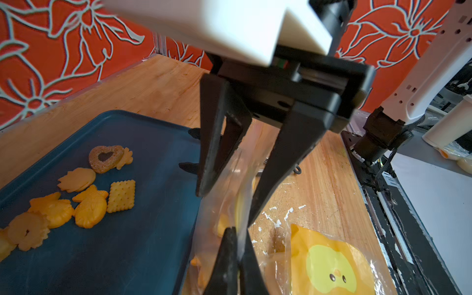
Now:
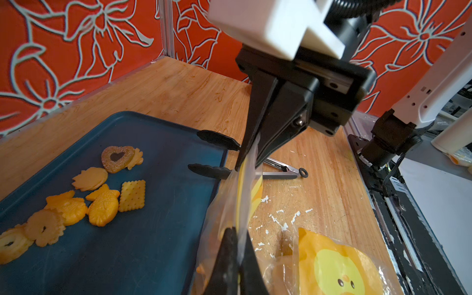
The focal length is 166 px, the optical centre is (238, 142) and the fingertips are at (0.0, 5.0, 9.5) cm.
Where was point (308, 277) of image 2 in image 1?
[300, 273]
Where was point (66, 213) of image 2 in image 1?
[51, 215]
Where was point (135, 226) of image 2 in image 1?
[124, 227]
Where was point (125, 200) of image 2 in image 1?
[113, 201]
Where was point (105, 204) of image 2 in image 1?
[92, 205]
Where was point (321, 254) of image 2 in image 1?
[313, 249]
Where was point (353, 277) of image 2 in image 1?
[345, 272]
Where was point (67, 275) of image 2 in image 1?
[52, 279]
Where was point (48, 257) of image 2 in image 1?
[31, 262]
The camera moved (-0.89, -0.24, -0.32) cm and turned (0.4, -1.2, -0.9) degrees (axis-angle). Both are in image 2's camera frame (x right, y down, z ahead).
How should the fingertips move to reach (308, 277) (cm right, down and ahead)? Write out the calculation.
Same point in image 1: (300, 273)
Lens distortion: small
Corrected for the turn = (300, 273) rotated by (-0.4, 1.2, 0.9) degrees = (302, 277)
Parallax in x = 302 - 308 = -6 px, too small to triangulate
Depth ≈ 20.9 cm
Right of the camera ≈ 8.8 cm
Down from the camera ≈ 16.0 cm
Offset = (right, down, depth) - fingertips = (8.8, 16.0, 20.9) - (0.0, 5.0, 9.5) = (8.8, 11.0, 11.4) cm
Would the fingertips close on that exact spot? no
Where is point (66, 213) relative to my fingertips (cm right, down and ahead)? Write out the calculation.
Same point in image 1: (51, 215)
Lens distortion: small
Corrected for the turn = (51, 215) rotated by (-0.4, 1.2, 0.9) degrees = (57, 212)
Parallax in x = 57 - 66 = -9 px, too small to triangulate
Depth ≈ 21.5 cm
Right of the camera ≈ -22.5 cm
Down from the camera ≈ 8.6 cm
Offset = (right, down, depth) - fingertips = (-22.5, 8.6, 21.5) - (0.0, 5.0, 9.5) = (-22.5, 3.6, 12.0) cm
Would the fingertips close on that exact spot? no
